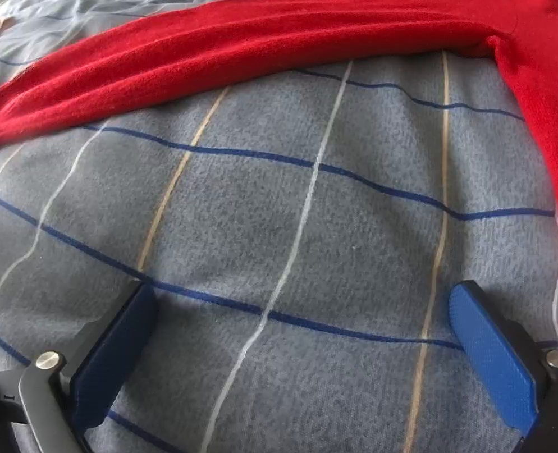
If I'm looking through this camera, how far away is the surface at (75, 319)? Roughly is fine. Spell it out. nine centimetres
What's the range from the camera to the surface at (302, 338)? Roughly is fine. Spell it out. eight centimetres
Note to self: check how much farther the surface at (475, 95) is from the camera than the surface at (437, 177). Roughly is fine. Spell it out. two centimetres
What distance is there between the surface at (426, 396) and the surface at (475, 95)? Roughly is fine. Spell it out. twelve centimetres
